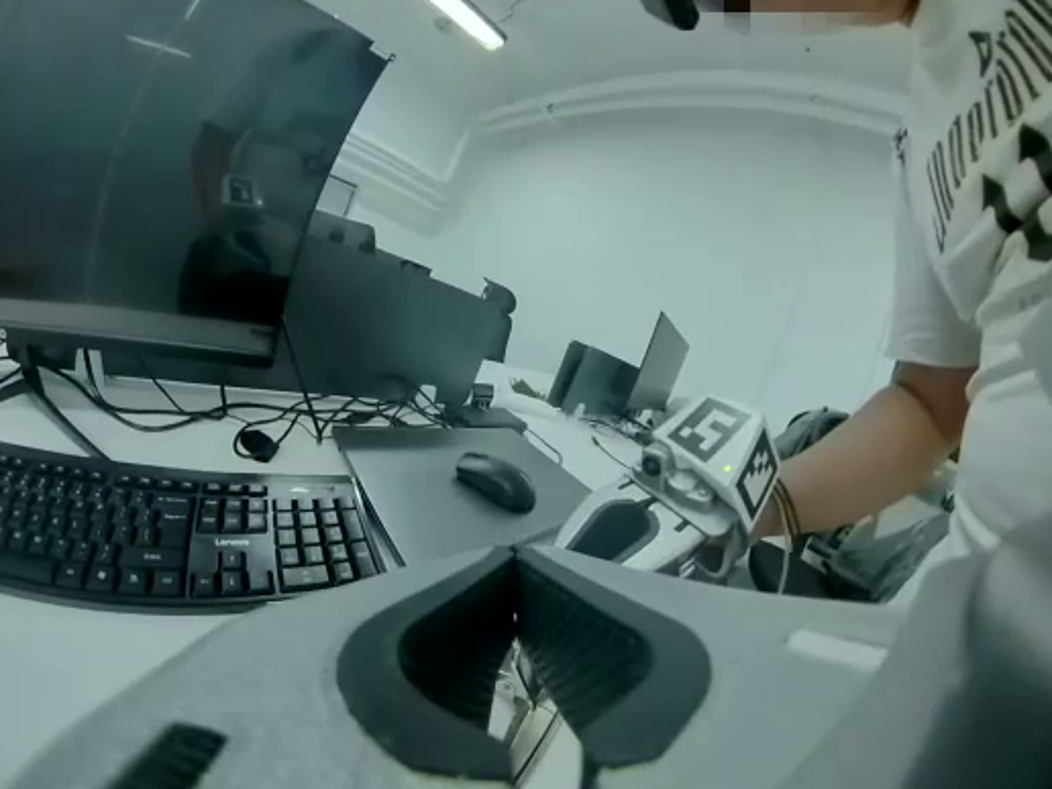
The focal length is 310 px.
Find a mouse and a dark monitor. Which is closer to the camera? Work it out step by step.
Mouse: pixel (482, 471), depth ≈ 38.5 cm
Dark monitor: pixel (667, 349), depth ≈ 117.7 cm
Compare the depths: 38.5 < 117.7
Answer: mouse
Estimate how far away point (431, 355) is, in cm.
57.4
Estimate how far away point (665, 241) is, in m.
1.753
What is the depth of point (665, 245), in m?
1.755
